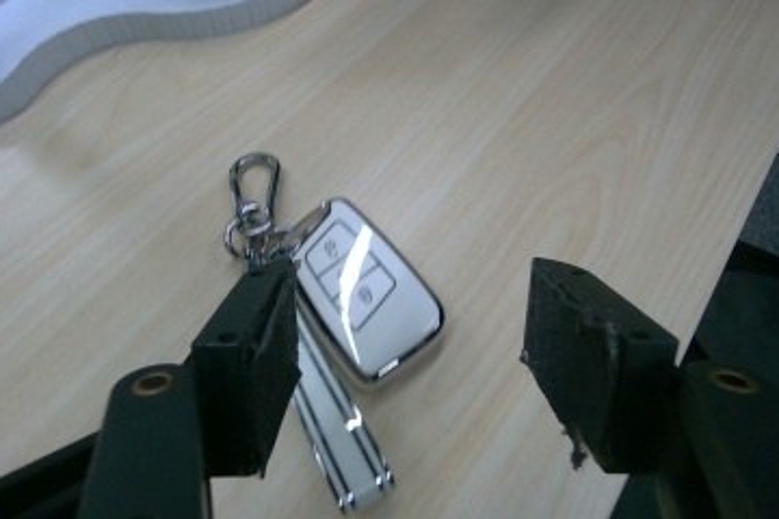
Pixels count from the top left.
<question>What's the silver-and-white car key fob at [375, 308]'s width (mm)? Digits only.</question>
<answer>36</answer>
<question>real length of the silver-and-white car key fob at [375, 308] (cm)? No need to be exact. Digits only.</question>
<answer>6</answer>
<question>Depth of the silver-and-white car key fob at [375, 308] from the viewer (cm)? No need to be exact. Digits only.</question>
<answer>16</answer>
